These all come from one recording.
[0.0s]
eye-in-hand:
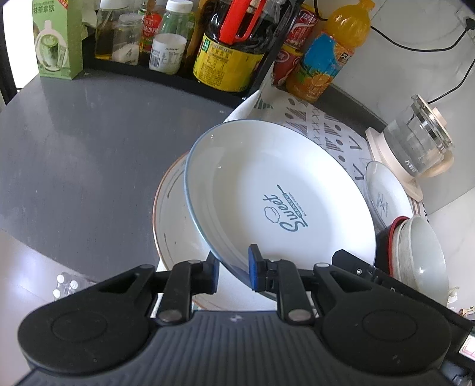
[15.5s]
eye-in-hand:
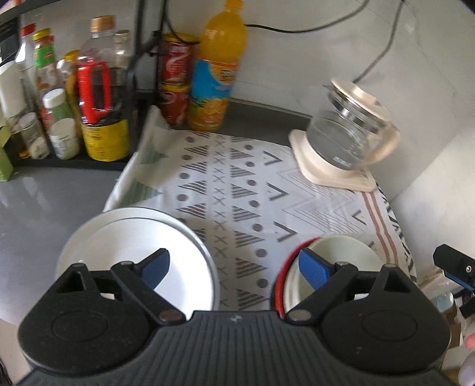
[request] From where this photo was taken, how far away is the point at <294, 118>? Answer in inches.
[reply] about 21.1in
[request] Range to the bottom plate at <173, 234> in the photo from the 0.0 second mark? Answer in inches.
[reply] about 8.0in
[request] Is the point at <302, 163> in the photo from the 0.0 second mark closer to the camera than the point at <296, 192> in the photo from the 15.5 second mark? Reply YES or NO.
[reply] YES
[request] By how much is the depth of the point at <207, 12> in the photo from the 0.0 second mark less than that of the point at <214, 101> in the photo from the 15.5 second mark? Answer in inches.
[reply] 5.7in
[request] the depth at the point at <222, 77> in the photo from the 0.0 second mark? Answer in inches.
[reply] about 11.7in
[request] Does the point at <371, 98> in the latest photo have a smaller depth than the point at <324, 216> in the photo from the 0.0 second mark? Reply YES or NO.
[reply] NO
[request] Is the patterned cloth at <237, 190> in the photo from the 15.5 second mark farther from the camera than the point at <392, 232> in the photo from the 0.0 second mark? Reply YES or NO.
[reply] YES
